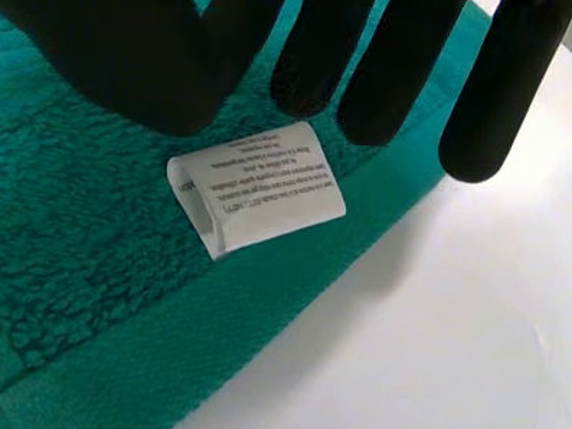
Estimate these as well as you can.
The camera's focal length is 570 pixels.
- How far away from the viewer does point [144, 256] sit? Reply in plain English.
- Estimated at 11.8 cm.
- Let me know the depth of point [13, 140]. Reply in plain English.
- About 12.1 cm from the camera.
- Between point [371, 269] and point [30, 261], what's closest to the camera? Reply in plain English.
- Point [30, 261] is nearer.
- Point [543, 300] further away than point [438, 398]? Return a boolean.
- true
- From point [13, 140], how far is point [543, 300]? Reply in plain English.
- About 16.6 cm.
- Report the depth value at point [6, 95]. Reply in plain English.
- That's 12.6 cm.
